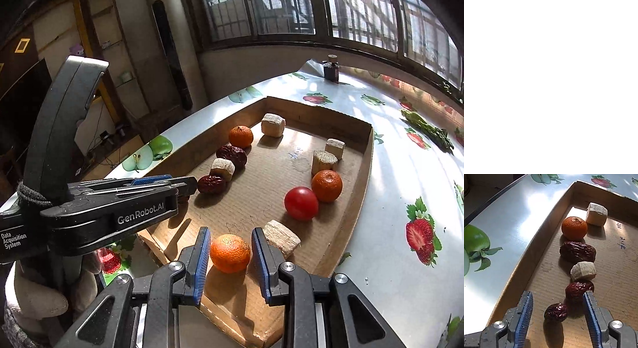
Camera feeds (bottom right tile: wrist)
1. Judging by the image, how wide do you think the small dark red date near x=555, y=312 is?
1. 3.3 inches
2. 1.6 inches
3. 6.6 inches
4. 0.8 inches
4. 0.8 inches
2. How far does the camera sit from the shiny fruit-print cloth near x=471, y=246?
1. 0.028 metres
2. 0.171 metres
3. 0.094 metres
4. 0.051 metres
2. 0.171 metres
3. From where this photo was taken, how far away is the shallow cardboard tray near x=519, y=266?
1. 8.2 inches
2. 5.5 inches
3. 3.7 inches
2. 5.5 inches
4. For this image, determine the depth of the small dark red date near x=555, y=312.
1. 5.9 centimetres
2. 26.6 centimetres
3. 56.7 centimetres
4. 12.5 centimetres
4. 12.5 centimetres
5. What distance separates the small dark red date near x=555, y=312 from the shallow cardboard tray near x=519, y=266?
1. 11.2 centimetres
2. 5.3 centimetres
2. 5.3 centimetres
